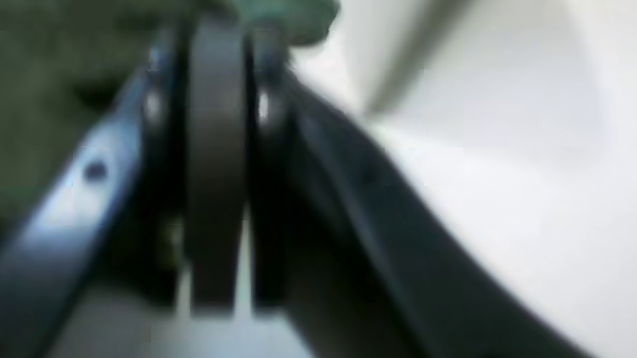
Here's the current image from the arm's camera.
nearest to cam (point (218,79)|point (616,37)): point (218,79)
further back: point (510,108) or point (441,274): point (510,108)
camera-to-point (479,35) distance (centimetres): 56
